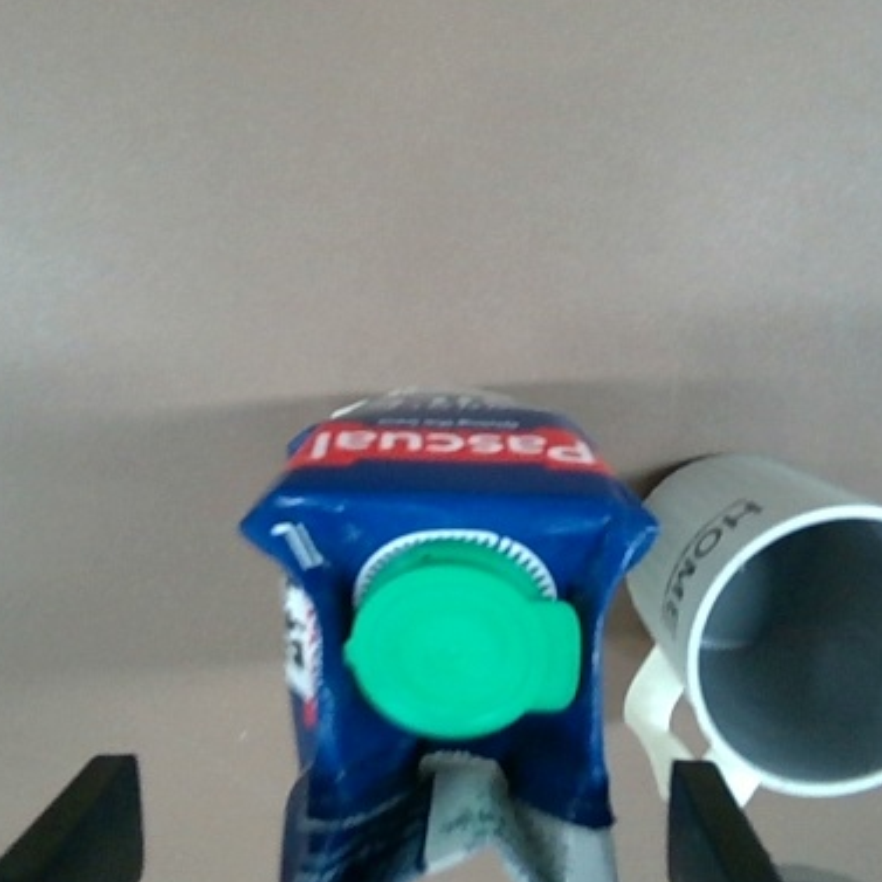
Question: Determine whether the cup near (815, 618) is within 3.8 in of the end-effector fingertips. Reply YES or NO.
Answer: NO

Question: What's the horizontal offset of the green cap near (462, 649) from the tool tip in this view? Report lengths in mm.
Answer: 10 to the right

